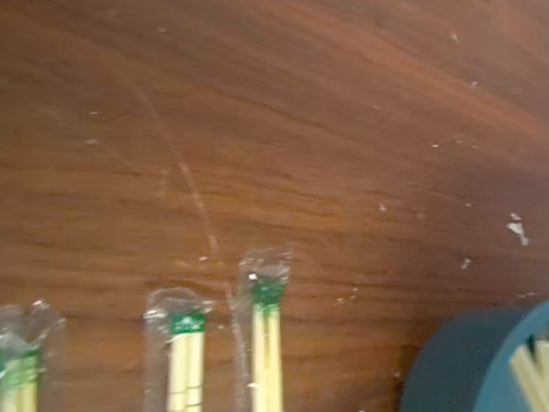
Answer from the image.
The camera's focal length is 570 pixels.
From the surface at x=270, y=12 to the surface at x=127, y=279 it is 10.2 centimeters.
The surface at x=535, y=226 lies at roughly 25.9 centimeters from the camera.
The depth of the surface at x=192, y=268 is 21.0 centimeters.
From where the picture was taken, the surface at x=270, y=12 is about 22.3 centimeters away.
